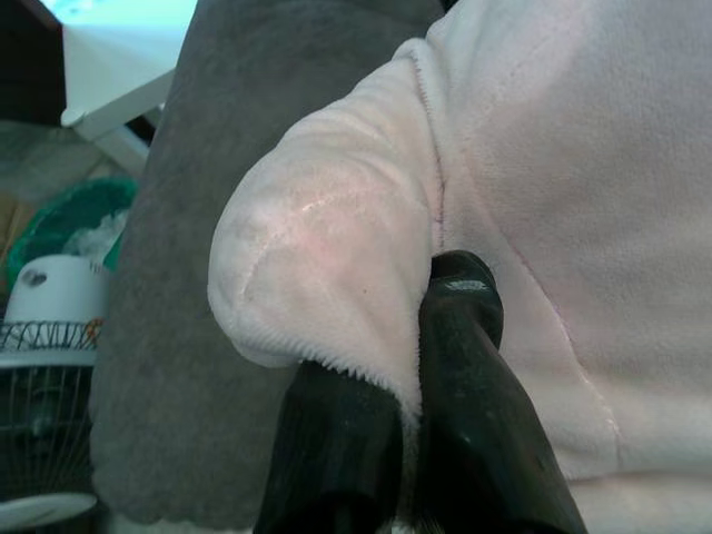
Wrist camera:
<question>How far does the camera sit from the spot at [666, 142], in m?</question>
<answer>Estimated at 0.078 meters.</answer>
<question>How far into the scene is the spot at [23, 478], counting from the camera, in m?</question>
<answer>Its depth is about 0.433 meters.</answer>
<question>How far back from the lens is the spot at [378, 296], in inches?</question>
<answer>I'd say 2.5 inches.</answer>
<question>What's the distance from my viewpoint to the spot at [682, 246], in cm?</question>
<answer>8.0 centimeters from the camera.</answer>
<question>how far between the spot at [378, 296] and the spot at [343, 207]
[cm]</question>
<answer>About 1.6 centimeters apart.</answer>
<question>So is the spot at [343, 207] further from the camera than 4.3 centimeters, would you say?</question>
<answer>Yes</answer>
